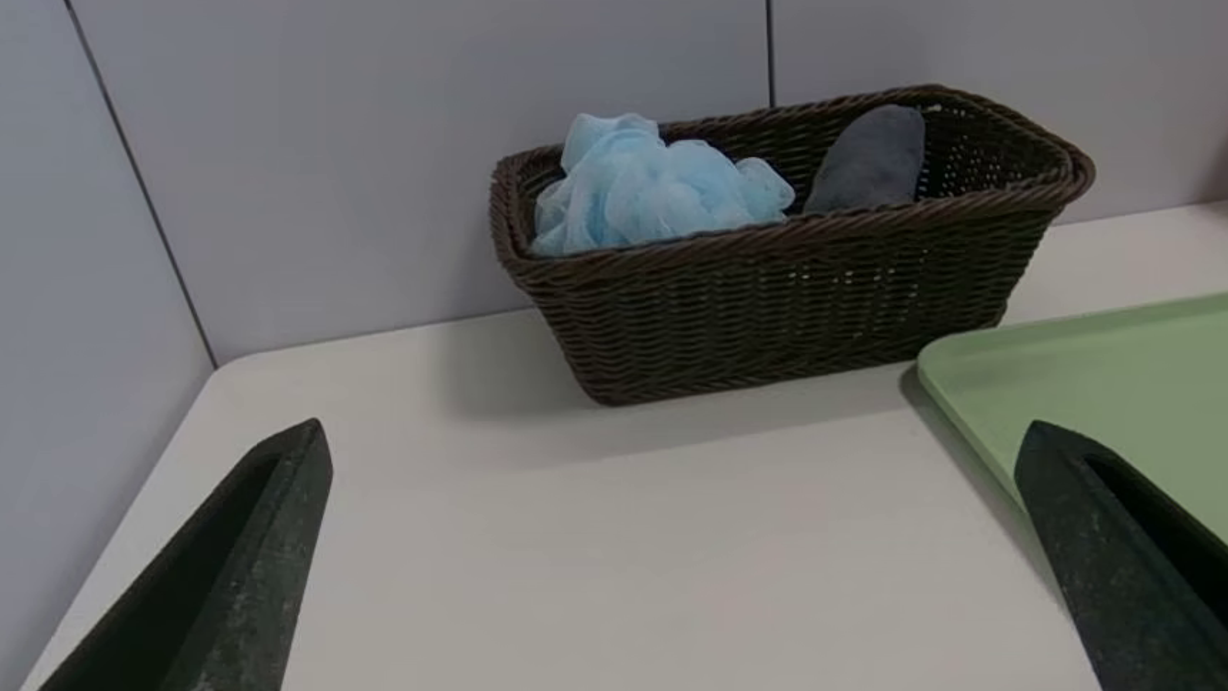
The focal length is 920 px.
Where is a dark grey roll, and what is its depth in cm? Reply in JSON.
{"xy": [870, 162], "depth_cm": 50.8}
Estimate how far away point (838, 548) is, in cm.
38.3
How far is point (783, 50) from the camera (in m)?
0.567
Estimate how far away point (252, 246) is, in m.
0.611
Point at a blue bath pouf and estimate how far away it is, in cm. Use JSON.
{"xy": [644, 189], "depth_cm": 45.9}
